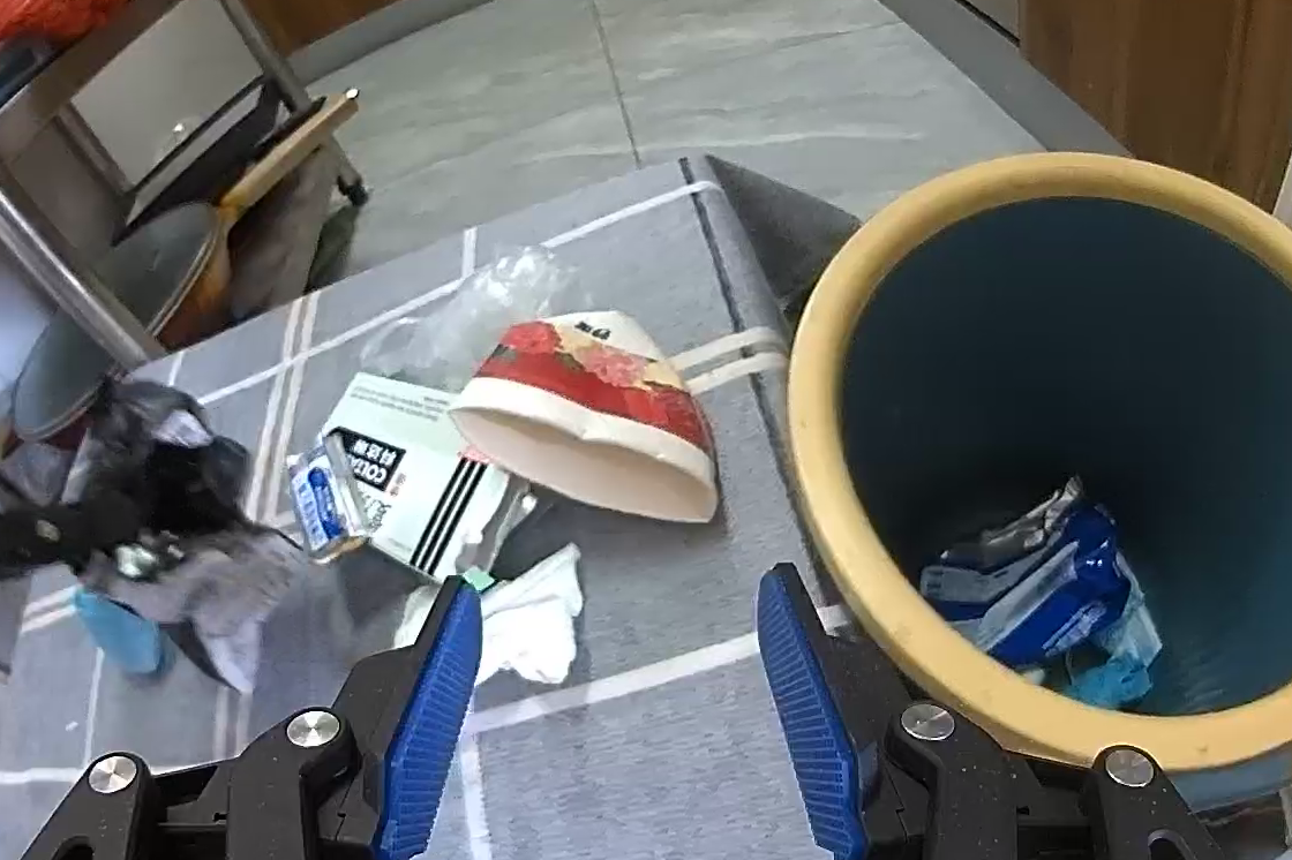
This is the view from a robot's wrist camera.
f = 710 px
The white tissue, compared to the round bin near (1035, 322), appears on the left side in the image.
The displacement taking the round bin near (1035, 322) to the crushed paper cup near (573, 405), expressed in the camera's left/right, up/down and forward/back, is 22 cm to the left, 4 cm down and 7 cm back.
Sliding the crushed paper cup over to the white tissue would move it in the image in this vertical direction: down.
